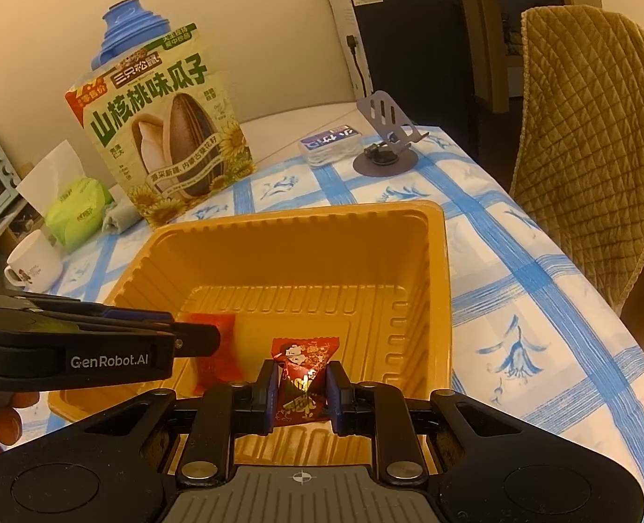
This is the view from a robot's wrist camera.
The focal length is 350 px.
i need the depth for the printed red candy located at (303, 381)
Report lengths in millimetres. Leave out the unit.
132
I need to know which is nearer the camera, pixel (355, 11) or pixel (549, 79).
pixel (549, 79)
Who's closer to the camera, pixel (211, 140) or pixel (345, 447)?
pixel (345, 447)
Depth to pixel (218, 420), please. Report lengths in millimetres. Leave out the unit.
71
